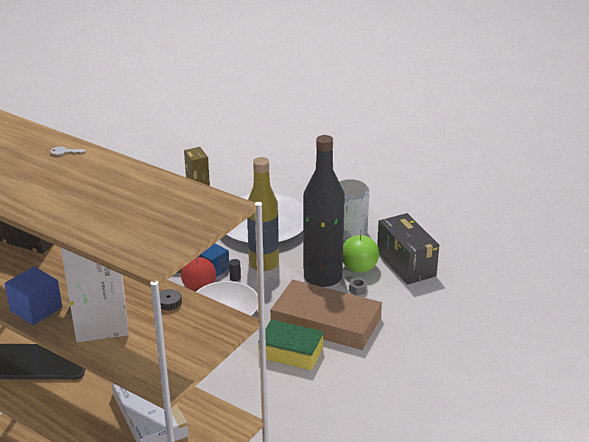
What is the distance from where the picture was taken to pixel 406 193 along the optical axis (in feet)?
7.125

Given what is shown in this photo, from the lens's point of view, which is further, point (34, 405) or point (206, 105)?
point (206, 105)

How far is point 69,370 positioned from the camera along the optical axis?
4.628 ft

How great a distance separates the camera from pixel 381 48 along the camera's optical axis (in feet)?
9.289

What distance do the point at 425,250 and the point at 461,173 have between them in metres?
0.433

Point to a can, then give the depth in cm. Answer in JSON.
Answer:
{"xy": [355, 208], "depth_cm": 196.5}

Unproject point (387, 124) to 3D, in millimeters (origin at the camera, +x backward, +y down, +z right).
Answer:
(-2442, -238, 231)

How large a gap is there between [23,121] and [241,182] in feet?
3.043

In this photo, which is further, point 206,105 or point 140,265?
point 206,105

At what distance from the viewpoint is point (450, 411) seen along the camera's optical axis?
1.606 m

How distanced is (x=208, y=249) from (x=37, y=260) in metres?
0.592

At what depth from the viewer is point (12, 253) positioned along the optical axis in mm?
1368

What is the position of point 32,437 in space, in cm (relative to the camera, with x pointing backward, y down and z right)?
(-155.2, 34.0, -41.2)

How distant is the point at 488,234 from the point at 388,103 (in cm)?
62.5

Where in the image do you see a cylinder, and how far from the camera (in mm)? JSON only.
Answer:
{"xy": [235, 269], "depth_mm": 1890}

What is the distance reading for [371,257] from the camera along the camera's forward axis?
188.9cm

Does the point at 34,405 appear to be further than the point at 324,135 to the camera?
No

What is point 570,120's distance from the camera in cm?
245.6

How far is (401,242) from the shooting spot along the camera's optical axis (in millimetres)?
1878
